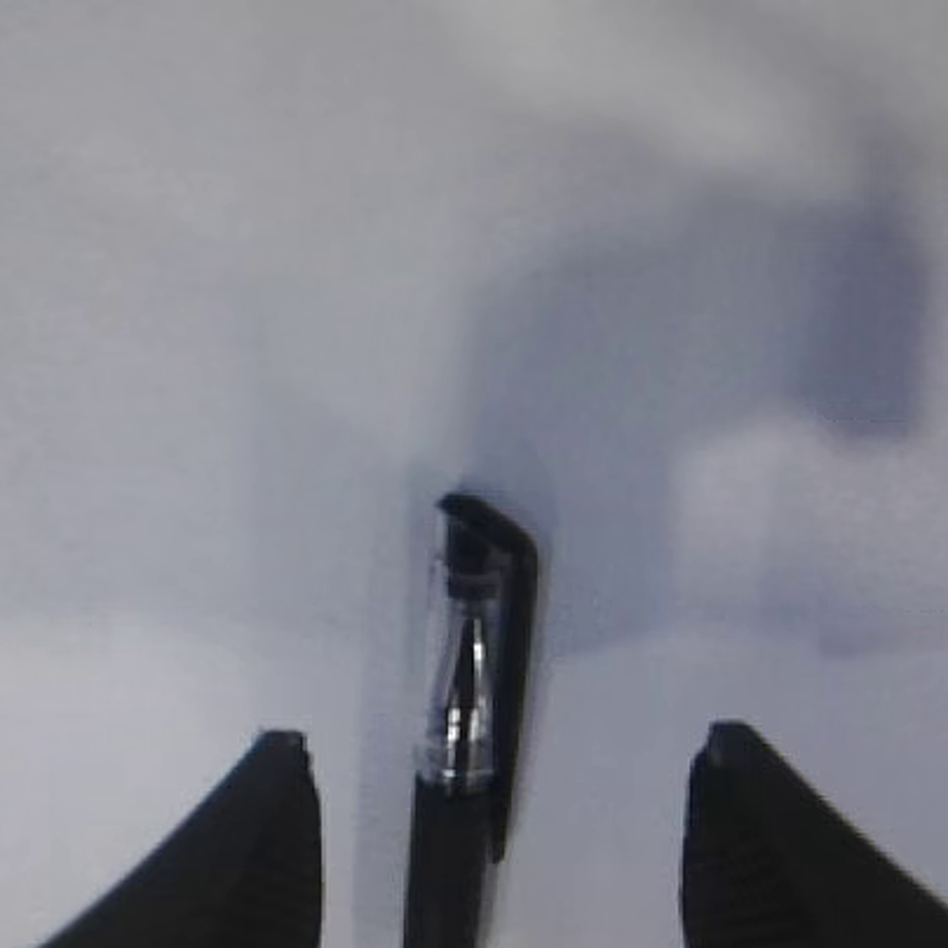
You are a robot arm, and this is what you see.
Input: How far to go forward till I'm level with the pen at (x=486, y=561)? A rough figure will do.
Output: ~22 mm
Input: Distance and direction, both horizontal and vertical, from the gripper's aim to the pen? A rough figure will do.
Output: Left 0 mm, up 12 mm
